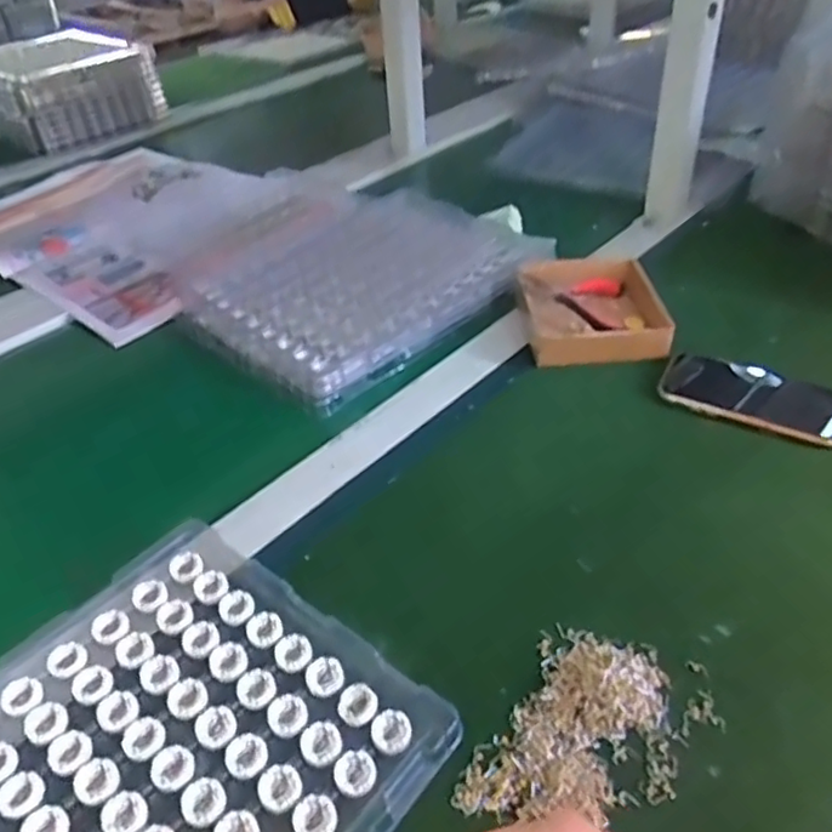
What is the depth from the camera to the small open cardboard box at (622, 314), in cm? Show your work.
Edge pixels: (525, 323), (675, 323)
True size parallel to the image plane ≈ 15.4 cm
Apparent size = 675 - 525 = 150 px
Focal length ≈ 730 px
Depth = focal length · true size / apparent size = 730 · 15.4 / 150 = 74.9 cm
